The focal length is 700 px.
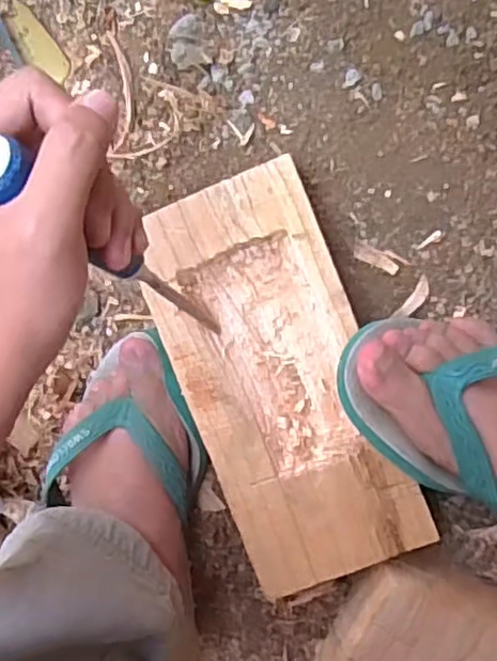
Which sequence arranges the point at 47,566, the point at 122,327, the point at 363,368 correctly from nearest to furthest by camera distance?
1. the point at 47,566
2. the point at 363,368
3. the point at 122,327

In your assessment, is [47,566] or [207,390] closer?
[47,566]

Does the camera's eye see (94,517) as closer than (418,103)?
Yes

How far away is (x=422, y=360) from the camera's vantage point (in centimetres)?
42.0

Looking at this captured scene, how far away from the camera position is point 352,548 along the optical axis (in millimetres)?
448

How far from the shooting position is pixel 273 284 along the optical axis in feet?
1.471

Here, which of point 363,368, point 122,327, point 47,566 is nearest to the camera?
point 47,566

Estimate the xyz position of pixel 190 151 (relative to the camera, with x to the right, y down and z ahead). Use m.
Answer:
(-0.041, -0.127, 0.488)

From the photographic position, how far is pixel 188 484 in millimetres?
483

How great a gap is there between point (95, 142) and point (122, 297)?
0.263 meters

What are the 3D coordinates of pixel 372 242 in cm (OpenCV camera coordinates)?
(8.4, -6.0, 47.9)

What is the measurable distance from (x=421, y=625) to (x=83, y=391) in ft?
0.896

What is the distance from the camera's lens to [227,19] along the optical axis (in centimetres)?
47.5

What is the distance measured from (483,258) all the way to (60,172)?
0.324 meters

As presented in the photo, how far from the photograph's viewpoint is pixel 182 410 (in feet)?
1.496

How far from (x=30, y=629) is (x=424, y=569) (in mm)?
285

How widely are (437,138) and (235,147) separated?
135mm

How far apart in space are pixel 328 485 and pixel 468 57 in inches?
11.35

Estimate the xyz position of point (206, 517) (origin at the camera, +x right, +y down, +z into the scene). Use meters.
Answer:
(-0.030, 0.135, 0.503)

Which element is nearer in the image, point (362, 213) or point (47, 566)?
point (47, 566)

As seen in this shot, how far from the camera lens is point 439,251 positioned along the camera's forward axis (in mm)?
475

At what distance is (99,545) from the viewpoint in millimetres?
408

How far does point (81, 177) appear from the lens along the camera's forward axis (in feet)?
0.789
